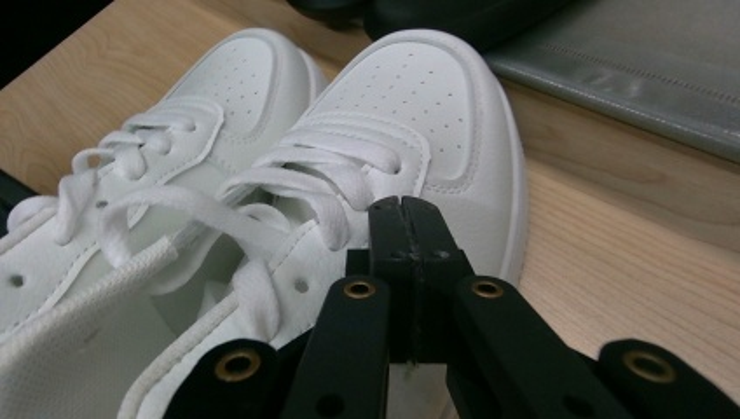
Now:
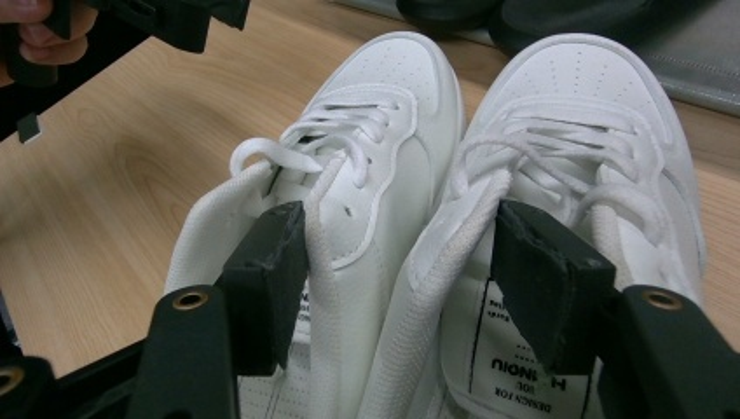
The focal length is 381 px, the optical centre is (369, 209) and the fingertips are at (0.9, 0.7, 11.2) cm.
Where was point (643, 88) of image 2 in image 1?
[463, 100]
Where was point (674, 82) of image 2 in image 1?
[555, 79]
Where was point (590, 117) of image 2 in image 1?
[357, 146]
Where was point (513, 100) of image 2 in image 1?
[307, 117]
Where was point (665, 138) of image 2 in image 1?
[454, 172]
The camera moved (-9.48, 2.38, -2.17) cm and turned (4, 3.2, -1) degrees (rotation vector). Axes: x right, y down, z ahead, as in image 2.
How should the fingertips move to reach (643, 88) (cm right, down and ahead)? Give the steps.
Same point in image 1: (463, 100)
Lens distortion: small
Without the rotation = (463, 100) rotated by (-4, -3.2, 1) degrees = (441, 131)
Parallax in x = 441 - 643 = -202 px
Pixels from centre = 441 - 369 = 72 px
Depth = (focal length · move right - pixels from centre · move ahead) / parallax = (381 · (-9.48) - 72 · (-2.17)) / (-202) = (-3611.88 - (-156.24)) / (-202) = -3455.64 / (-202) = 17.1 cm
Right of the camera = (x - centre x) · depth / focal length = (643 - 369) · 17.1 / 381 = 12.3 cm
Down from the camera = (y - centre y) · depth / focal length = (88 - 209) · 17.1 / 381 = -5.4 cm
Offset = (right, down, depth) - fingertips = (12.3, -5.4, 17.1) - (0.9, 0.7, 11.2) = (11.4, -6.1, 5.9) cm
Would the fingertips close on that exact spot? no
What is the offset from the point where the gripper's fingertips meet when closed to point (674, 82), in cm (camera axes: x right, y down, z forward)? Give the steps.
Same point in image 1: (555, 79)
Lens distortion: small
Without the rotation = (555, 79) rotated by (-4, -3.2, 1) degrees = (528, 114)
Parallax in x = 528 - 674 = -146 px
Pixels from centre = 528 - 369 = 159 px
Depth = (focal length · move right - pixels from centre · move ahead) / parallax = (381 · (-9.48) - 159 · (-2.17)) / (-146) = (-3611.88 - (-345.03)) / (-146) = -3266.85 / (-146) = 22.4 cm
Right of the camera ≈ 18.2 cm
Down from the camera ≈ -7.5 cm
Offset = (right, down, depth) - fingertips = (18.2, -7.5, 22.4) - (0.9, 0.7, 11.2) = (17.3, -8.2, 11.2) cm
Would the fingertips close on that exact spot? no
